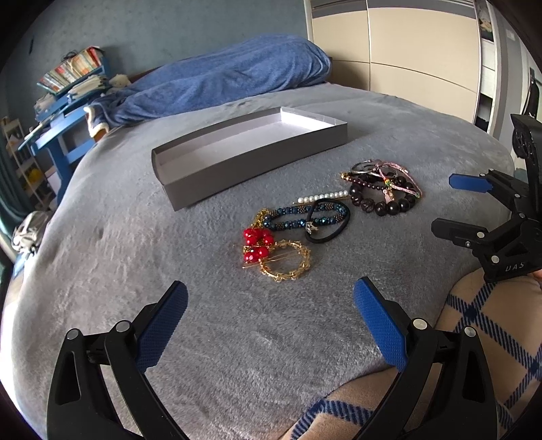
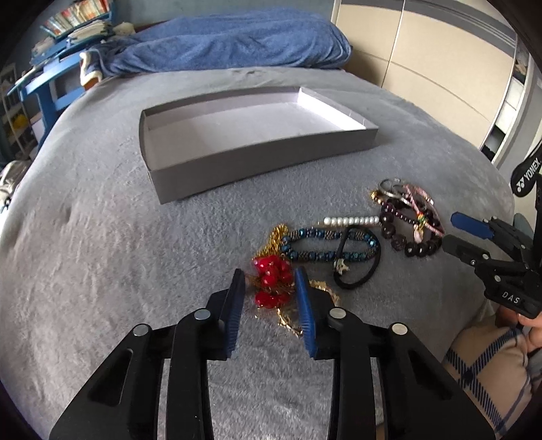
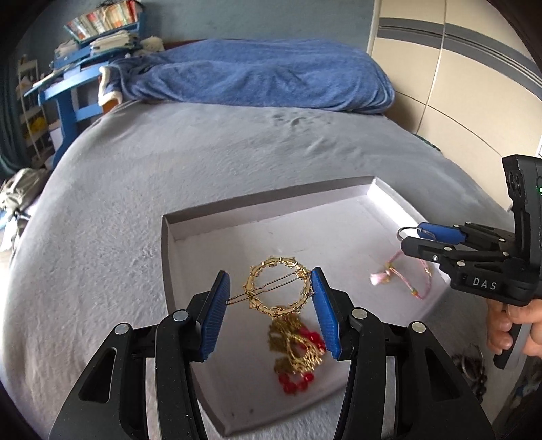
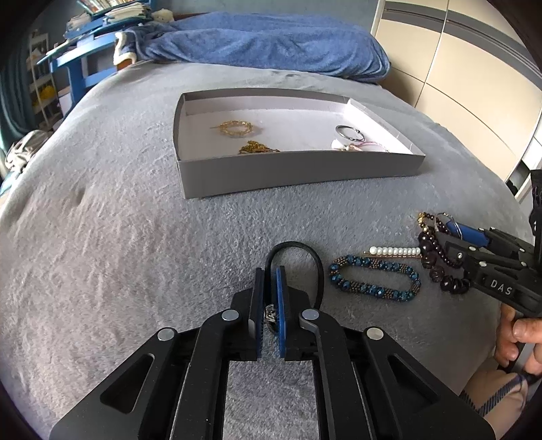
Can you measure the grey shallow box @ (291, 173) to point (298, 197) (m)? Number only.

0.021

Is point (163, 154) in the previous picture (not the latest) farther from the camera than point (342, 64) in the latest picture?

No.

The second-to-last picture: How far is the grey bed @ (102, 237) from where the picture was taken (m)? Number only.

0.188

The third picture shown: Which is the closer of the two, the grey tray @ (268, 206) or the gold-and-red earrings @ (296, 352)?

gold-and-red earrings

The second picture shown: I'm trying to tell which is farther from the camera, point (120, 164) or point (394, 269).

point (120, 164)

